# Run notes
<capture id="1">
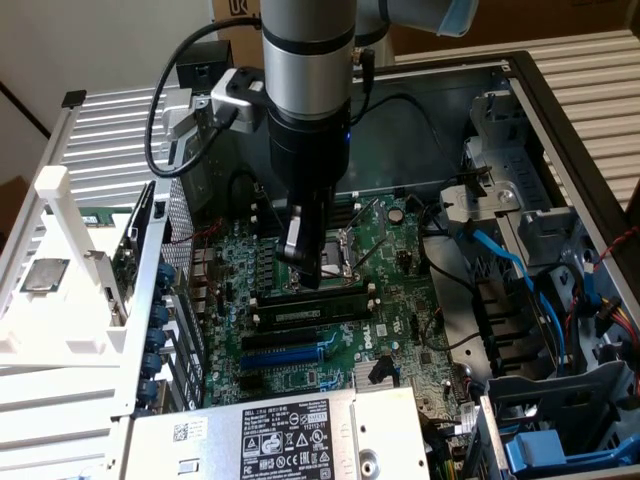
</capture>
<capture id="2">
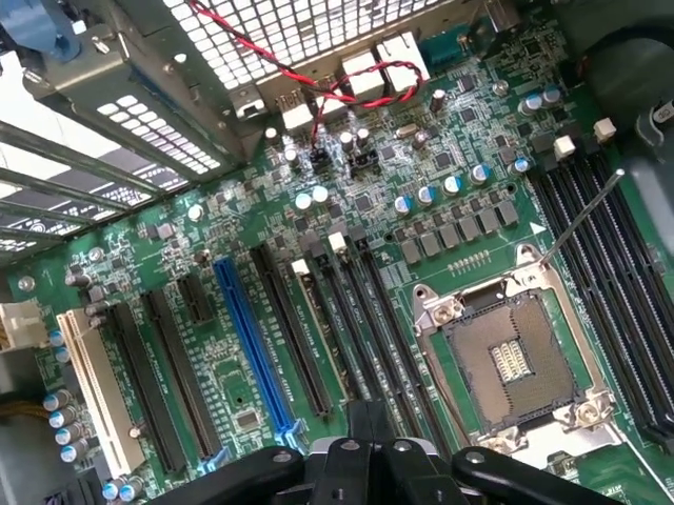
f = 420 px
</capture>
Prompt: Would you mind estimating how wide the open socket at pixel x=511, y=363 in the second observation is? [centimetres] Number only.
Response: 5.0

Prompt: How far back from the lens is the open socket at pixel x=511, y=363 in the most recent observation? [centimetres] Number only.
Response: 20.6

